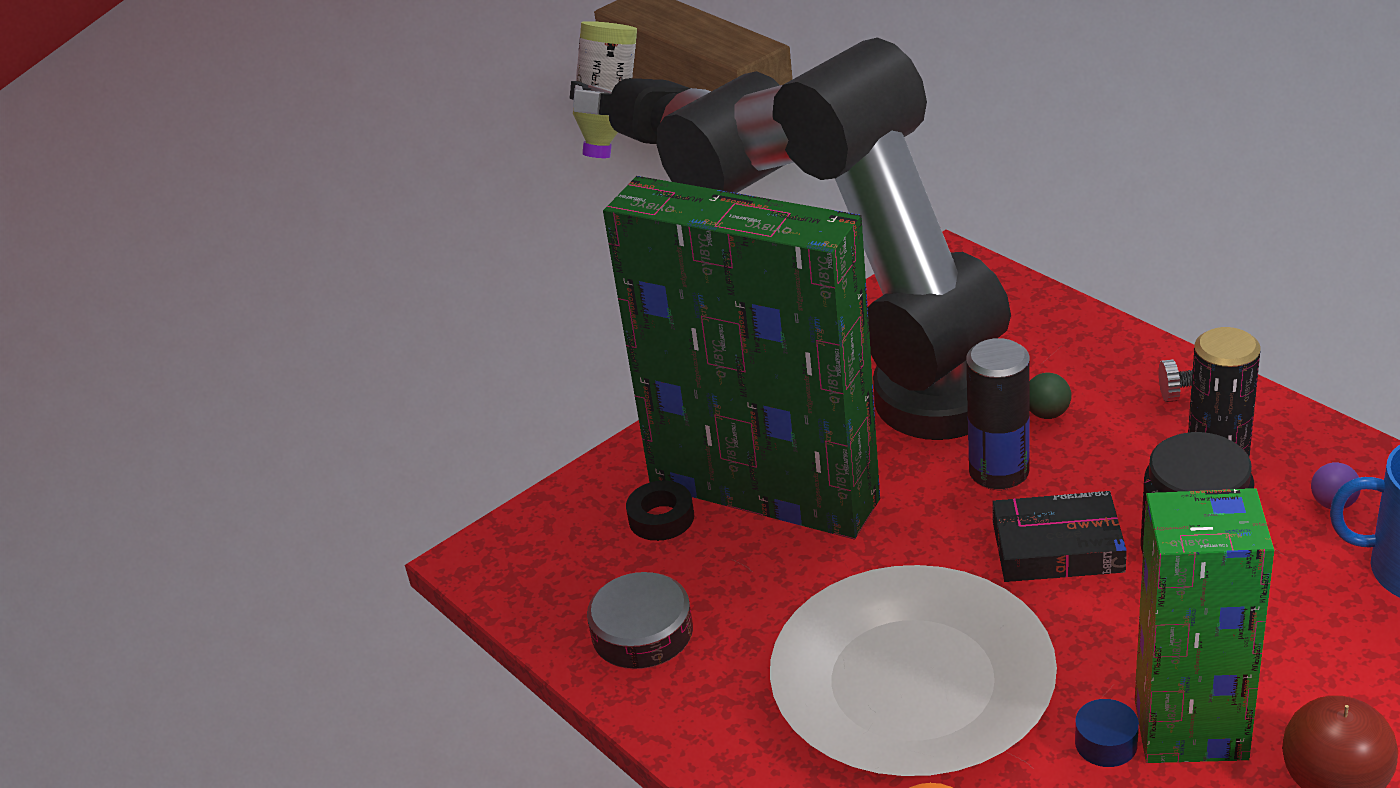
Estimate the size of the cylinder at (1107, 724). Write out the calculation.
Actual span: about 5.0 cm
Edges: (1107, 699), (1107, 766)
Span in pixels = 766 - 699 = 67 px
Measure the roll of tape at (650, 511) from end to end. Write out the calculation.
Actual span: about 5.8 cm
Edges: (628, 515), (692, 505)
Span in pixels = sqrt((692 - 628)^2 + (515 - 505)^2) = 65 px
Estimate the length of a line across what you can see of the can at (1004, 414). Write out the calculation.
Actual span: about 5.1 cm
Edges: (968, 414), (1028, 414)
Span in pixels = 1028 - 968 = 60 px
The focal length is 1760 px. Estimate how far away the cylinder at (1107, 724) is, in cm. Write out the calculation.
Distance = focal length * actual span / span in pixels = 1760 * 5.0 / 67 = 131.3 cm
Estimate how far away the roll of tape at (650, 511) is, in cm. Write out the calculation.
Distance = focal length * actual span / span in pixels = 1760 * 5.8 / 65 = 157.0 cm
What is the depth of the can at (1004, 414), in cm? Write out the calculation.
Distance = focal length * actual span / span in pixels = 1760 * 5.1 / 60 = 149.6 cm
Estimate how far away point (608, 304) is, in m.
3.03
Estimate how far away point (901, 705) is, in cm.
136.6
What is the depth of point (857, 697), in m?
1.38
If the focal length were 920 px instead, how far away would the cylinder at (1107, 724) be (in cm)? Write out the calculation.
Distance = focal length * actual span / span in pixels = 920 * 5.0 / 67 = 68.7 cm
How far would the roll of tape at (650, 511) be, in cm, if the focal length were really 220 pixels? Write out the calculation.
Distance = focal length * actual span / span in pixels = 220 * 5.8 / 65 = 19.6 cm
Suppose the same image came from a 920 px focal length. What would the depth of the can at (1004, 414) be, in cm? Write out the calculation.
Distance = focal length * actual span / span in pixels = 920 * 5.1 / 60 = 78.2 cm
